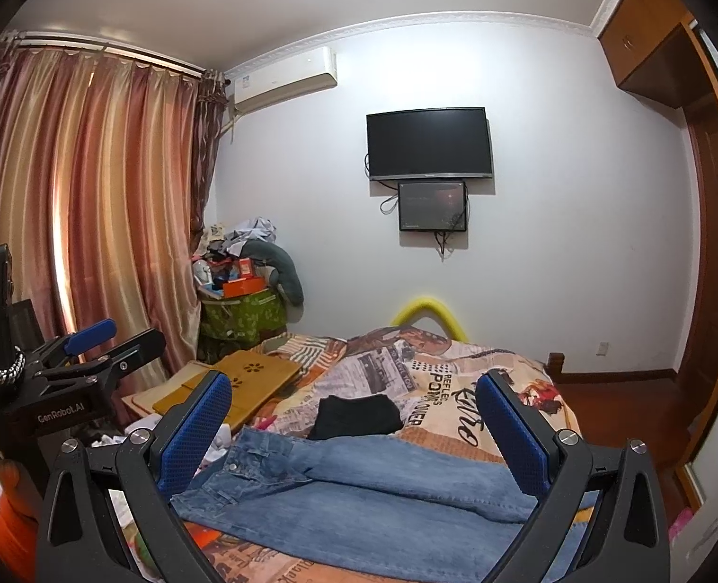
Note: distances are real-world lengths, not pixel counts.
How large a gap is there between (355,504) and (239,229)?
1.99 metres

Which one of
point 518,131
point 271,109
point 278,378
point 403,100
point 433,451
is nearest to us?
point 433,451

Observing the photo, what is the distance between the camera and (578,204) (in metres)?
1.34

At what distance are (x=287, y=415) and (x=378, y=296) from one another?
126.9cm

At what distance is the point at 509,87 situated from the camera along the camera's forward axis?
51.44 inches

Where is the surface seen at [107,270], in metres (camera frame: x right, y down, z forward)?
(-1.440, -0.125, 1.212)

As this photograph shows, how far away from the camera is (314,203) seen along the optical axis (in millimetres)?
1915

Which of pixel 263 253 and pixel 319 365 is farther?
pixel 263 253

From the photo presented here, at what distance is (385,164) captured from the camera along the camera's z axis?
1.64 meters

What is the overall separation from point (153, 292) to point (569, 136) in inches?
110.27

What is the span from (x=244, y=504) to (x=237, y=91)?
2.52 metres

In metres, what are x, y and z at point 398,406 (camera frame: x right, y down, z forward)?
(0.114, 0.328, 0.782)

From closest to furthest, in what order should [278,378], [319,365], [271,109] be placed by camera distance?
[278,378]
[319,365]
[271,109]

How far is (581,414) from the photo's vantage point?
120.0cm

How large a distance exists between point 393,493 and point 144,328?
1.72 meters

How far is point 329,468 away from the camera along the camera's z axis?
1.499 ft

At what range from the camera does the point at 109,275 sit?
1.22 m

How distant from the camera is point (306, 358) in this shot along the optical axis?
4.117 ft

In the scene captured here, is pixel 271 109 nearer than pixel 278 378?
No

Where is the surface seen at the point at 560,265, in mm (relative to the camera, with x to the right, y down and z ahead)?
(1216, -160, 1461)

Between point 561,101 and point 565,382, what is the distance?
183.6 cm

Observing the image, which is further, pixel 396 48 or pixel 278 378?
pixel 396 48

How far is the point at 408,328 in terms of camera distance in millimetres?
1136
